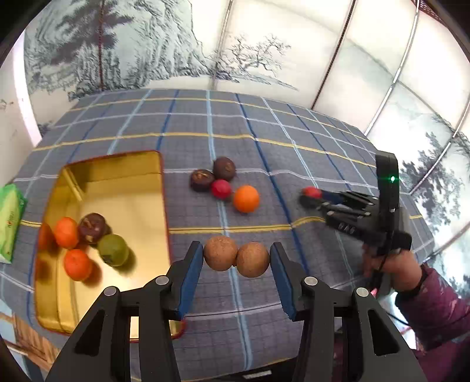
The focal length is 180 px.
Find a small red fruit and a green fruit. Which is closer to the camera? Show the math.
Small red fruit: at (221, 188), depth ~ 25.2 cm
Green fruit: at (112, 249), depth ~ 15.5 cm
Depths: 15.5 < 25.2
Closer: green fruit
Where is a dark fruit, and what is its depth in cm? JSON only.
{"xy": [92, 224], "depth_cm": 16.9}
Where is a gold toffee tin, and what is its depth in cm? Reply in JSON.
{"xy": [137, 206], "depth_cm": 22.9}
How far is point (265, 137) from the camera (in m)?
0.409
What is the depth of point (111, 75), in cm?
47.0
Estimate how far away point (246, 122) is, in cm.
44.1
